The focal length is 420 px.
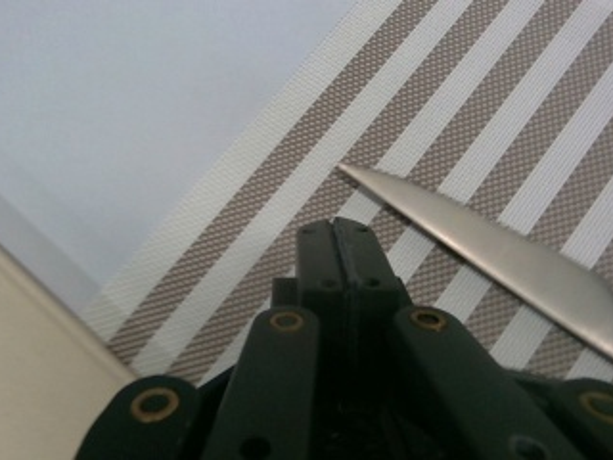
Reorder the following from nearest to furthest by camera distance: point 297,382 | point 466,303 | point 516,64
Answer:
point 297,382 → point 466,303 → point 516,64

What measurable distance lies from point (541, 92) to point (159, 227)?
15.1 centimetres

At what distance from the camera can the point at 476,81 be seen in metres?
0.161

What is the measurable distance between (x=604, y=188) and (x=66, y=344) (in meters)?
0.196

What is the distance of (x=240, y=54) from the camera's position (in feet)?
0.548

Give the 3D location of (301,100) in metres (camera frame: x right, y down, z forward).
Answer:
(-0.002, -0.050, 0.162)

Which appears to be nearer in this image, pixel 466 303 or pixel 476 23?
pixel 466 303

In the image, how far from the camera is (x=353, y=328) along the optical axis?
8.0 cm

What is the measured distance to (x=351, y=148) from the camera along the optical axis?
0.513 ft

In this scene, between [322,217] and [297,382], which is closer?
[297,382]

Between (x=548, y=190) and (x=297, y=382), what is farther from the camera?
(x=548, y=190)

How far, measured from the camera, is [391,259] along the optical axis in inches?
5.74

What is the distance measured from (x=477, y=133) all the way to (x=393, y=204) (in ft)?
0.139

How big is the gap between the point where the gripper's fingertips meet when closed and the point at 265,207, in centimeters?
4.6

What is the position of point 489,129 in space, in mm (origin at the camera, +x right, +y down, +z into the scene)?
(68, -37, 156)

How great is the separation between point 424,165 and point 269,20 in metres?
0.088

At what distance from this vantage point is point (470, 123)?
0.515 ft

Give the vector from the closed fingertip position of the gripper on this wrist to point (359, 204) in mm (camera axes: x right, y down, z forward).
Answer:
(14, -16, 39)

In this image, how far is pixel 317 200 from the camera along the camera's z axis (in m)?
0.152

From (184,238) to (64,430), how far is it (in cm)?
7.5

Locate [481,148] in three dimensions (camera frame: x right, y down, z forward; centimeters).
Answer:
(6.4, -3.0, 15.5)

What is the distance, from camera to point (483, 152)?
0.154 meters

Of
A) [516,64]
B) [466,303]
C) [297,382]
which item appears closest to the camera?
[297,382]

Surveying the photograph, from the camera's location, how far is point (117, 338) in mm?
141

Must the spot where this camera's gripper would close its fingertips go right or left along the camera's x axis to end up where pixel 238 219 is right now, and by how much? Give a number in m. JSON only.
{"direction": "left", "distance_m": 0.030}

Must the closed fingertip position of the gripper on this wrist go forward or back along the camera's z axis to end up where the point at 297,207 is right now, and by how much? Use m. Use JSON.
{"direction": "forward", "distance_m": 0.039}

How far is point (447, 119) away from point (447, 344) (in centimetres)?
11.3
